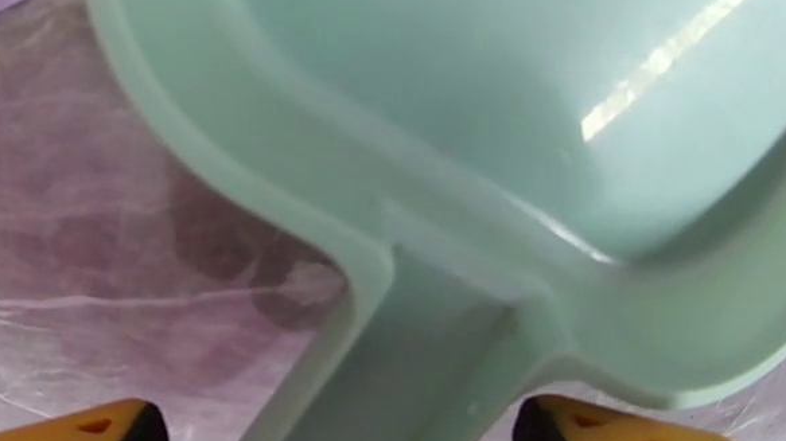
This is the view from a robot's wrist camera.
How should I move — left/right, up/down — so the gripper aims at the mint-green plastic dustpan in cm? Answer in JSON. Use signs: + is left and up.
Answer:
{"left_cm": -2.4, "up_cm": 6.4}
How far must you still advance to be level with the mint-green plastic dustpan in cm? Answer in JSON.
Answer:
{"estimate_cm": 2.7}
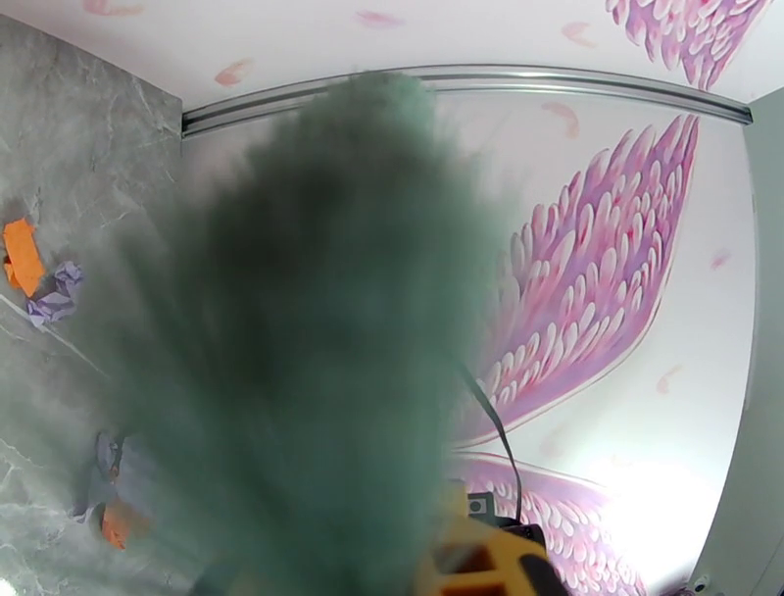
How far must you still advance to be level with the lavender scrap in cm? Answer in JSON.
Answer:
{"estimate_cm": 16.8}
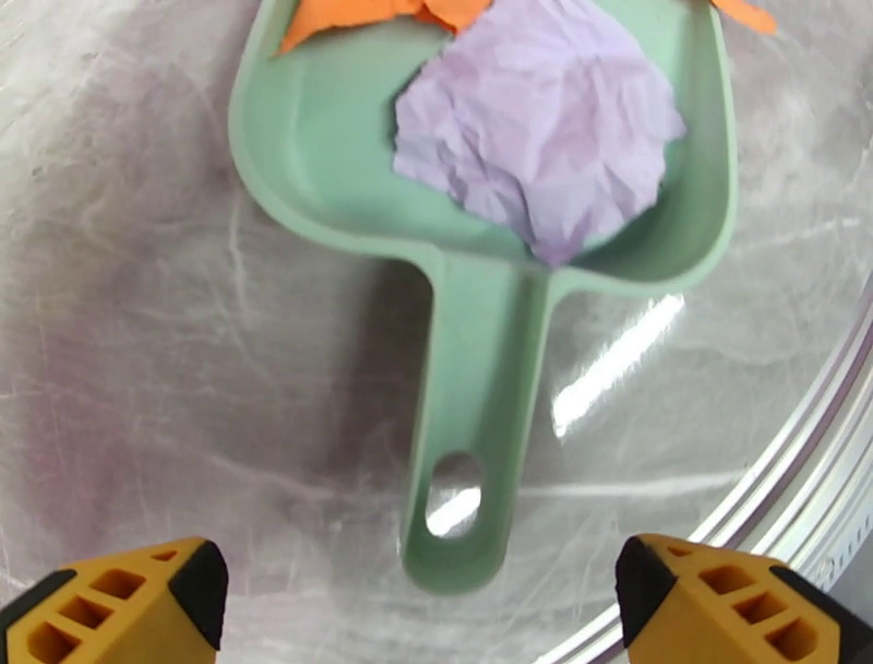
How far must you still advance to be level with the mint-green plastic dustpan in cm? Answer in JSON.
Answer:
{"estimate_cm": 8.4}
